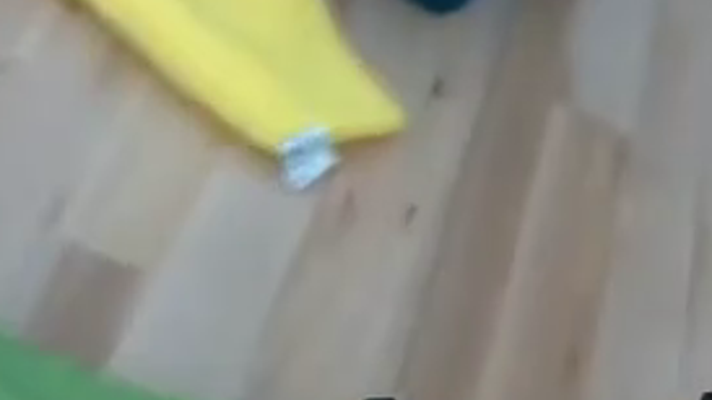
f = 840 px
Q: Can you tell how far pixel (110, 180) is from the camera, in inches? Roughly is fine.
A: Maybe 13 inches.
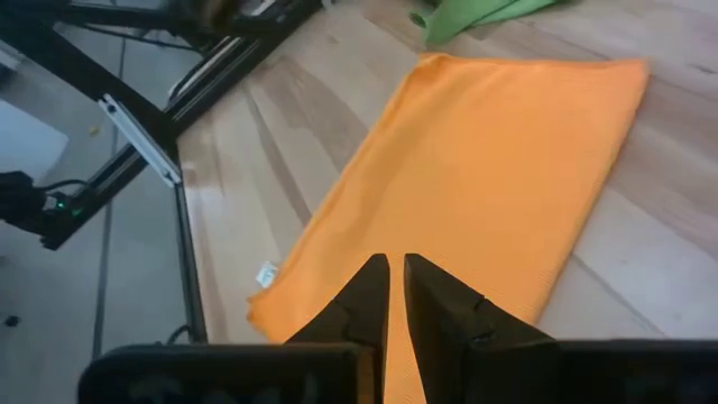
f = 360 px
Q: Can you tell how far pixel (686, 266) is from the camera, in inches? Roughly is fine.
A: Maybe 7 inches.
